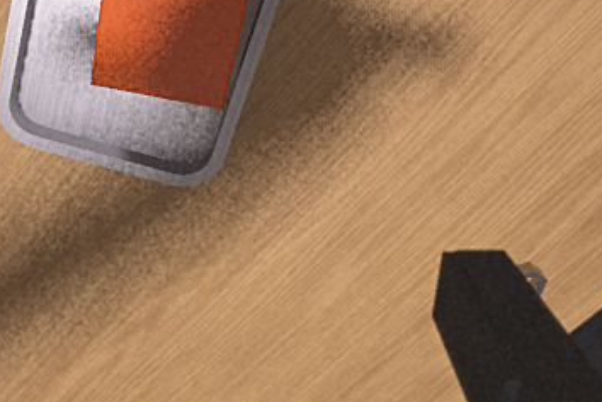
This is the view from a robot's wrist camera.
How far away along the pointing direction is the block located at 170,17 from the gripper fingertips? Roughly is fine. 14 centimetres
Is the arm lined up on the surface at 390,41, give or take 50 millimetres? No
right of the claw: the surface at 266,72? Yes
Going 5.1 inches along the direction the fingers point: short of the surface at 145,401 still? Yes
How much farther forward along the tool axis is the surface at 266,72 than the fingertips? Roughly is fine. 20 centimetres
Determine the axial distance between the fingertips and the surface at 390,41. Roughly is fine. 20 centimetres
